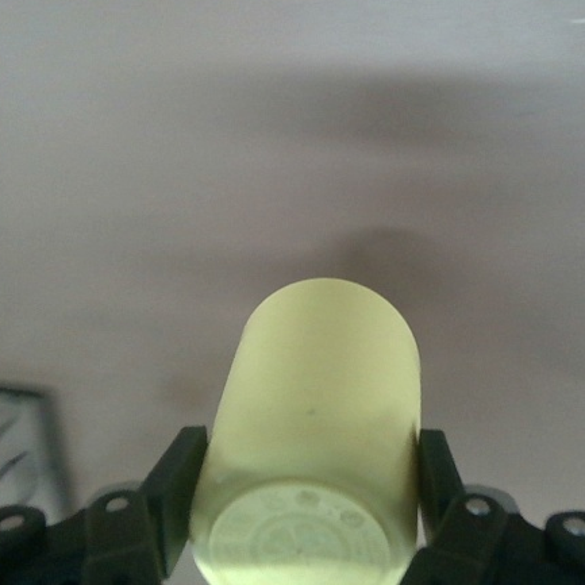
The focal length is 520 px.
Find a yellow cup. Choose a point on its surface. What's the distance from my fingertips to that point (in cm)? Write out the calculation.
Where the fingertips would meet: pixel (316, 453), depth ≈ 16.4 cm
Yellow cup: pixel (307, 493), depth ≈ 11.5 cm
Forward = object depth − fingertip depth = 11.5 − 16.4 = -4.9 cm
Right of the fingertips ≈ 0.1 cm
Down from the fingertips ≈ -0.9 cm
Total distance = √(forward² + right² + down²) = √((-4.9)² + 0.1² + (-0.9)²) = 5.0 cm
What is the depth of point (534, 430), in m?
0.33
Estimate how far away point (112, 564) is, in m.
0.09
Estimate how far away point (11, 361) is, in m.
0.36
